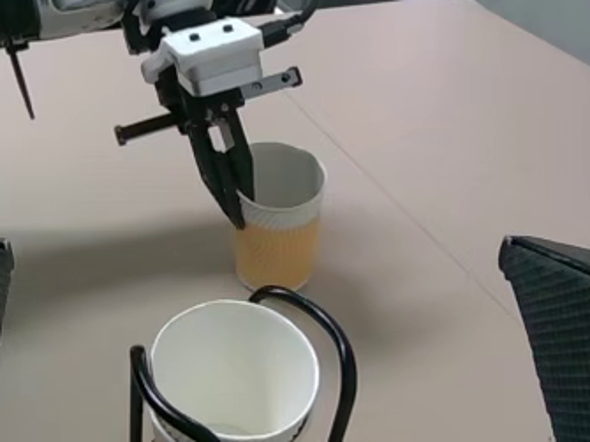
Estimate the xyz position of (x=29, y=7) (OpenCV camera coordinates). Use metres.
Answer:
(-0.157, -0.127, 0.388)

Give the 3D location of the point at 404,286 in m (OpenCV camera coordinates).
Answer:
(0.073, 0.045, 0.501)

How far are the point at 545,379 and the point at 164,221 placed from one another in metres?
0.433

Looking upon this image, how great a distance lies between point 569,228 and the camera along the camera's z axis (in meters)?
0.582

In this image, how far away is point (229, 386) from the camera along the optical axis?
1.069 ft

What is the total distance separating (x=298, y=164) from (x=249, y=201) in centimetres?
5.2

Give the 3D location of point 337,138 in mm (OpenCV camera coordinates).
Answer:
(37, -76, 643)

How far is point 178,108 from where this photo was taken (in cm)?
42.2

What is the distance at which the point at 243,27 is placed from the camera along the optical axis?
15.29 inches

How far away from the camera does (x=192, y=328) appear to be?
1.002ft

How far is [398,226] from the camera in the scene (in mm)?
554

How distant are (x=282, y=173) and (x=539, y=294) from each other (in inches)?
14.86

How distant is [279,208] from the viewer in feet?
1.429

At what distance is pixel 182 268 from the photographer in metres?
0.478

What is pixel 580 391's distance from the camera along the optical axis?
92 millimetres

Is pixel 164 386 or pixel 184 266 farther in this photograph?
pixel 184 266

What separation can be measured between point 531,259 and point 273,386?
231 mm

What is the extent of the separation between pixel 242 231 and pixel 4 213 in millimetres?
186

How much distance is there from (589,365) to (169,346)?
0.229m
